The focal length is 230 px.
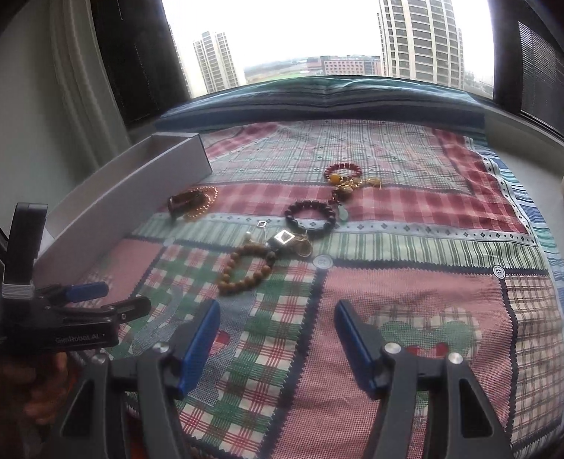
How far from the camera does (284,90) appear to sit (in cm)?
59.7

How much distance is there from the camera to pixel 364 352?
0.074 meters

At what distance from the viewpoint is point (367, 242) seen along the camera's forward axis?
269 mm

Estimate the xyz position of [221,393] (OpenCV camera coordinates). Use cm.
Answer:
(-5.5, 15.0, 16.6)

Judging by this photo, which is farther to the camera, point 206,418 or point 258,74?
point 258,74

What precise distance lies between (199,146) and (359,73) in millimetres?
607

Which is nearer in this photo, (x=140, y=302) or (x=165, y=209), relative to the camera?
(x=140, y=302)

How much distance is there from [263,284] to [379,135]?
18.86 inches

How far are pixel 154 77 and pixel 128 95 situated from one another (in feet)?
0.793

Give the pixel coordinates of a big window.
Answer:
[317,32]

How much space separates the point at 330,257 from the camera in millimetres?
263

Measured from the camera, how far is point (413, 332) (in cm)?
17.6

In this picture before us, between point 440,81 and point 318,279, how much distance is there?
0.836m

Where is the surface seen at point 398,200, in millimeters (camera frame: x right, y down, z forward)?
(180, -46, 318)

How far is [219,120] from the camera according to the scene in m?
0.713

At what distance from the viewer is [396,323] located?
18.8 centimetres

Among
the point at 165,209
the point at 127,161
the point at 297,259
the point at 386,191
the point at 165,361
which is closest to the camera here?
the point at 165,361

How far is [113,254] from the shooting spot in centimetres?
34.4

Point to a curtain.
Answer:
[83, 76]
